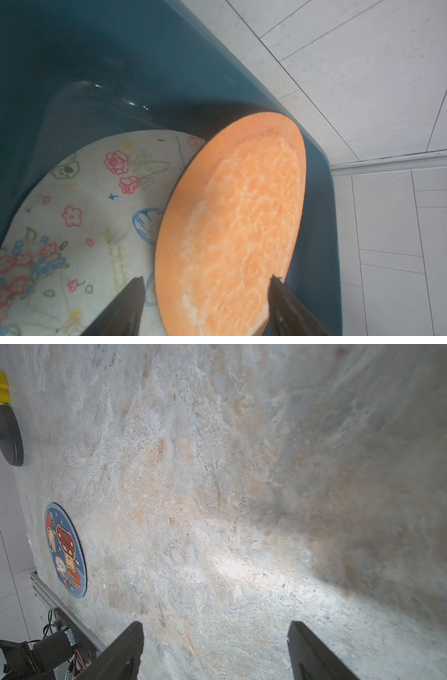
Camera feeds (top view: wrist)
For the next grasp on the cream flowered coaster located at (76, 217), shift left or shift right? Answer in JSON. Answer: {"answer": "left"}
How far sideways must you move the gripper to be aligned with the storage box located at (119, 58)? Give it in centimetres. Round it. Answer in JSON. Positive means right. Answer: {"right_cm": -5}
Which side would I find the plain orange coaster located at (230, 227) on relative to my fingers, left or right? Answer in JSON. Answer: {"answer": "right"}
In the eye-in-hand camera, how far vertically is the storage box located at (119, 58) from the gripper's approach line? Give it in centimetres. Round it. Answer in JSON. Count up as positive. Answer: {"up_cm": 9}
